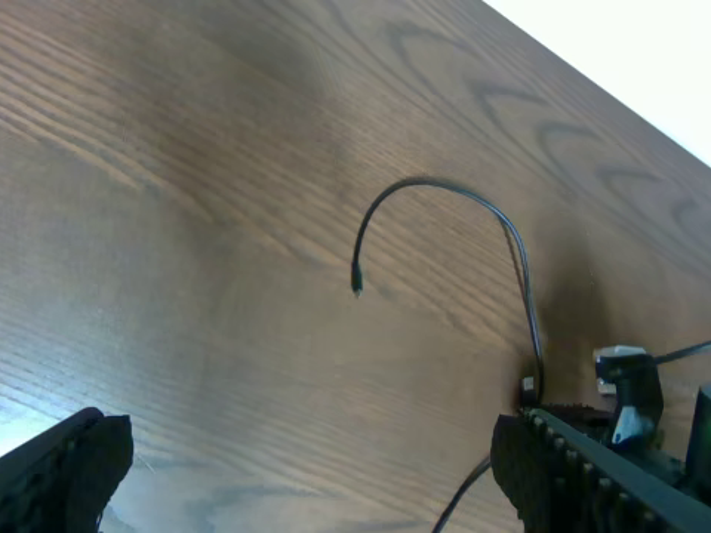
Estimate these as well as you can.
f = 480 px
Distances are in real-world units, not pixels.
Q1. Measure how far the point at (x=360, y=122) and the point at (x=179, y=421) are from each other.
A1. 308 mm

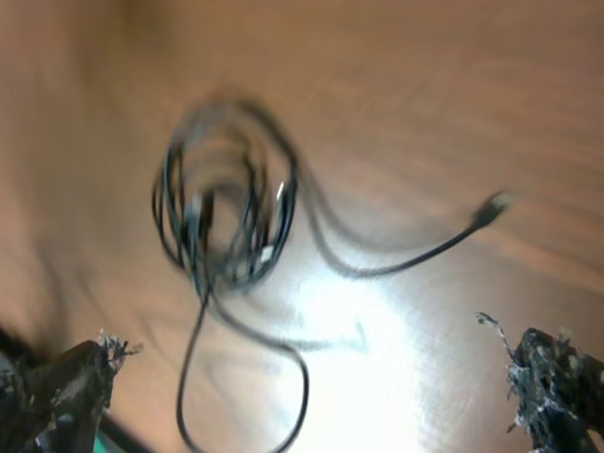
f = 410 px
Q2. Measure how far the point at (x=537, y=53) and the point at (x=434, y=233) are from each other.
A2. 137 mm

